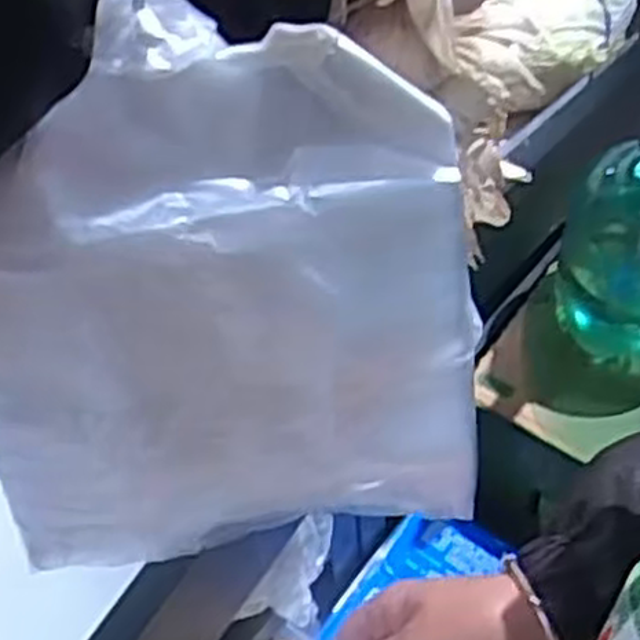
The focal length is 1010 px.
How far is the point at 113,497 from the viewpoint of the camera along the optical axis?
1.594ft

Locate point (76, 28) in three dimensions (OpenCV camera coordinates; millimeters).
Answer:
(-93, -111, 391)

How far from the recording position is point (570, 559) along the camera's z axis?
1.534 feet

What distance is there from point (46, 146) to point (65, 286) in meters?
0.061

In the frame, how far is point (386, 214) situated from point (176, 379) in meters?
0.120

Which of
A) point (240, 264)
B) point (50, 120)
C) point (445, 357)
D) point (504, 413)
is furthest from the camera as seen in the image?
point (504, 413)

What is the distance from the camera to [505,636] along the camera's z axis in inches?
18.00

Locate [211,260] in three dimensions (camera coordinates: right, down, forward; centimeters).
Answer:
(-4.6, -2.5, 43.4)

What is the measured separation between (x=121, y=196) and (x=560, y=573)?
0.258 metres

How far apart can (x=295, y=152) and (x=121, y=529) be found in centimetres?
20.9

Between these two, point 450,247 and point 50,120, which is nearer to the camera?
point 50,120

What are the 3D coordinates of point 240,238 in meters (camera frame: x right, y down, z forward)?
(-0.034, -0.034, 0.431)

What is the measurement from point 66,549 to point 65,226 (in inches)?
7.43

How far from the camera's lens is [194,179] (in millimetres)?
421

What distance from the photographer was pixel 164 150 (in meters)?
0.413

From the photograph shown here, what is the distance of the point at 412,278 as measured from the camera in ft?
1.516

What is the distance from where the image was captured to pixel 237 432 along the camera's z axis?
0.484 metres

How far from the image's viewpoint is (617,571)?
0.452m

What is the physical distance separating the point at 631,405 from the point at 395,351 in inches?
20.03

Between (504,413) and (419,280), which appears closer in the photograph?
(419,280)

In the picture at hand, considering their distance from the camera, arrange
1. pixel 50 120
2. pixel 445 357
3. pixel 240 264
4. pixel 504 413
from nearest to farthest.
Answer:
pixel 50 120 → pixel 240 264 → pixel 445 357 → pixel 504 413

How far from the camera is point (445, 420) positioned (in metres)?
0.499
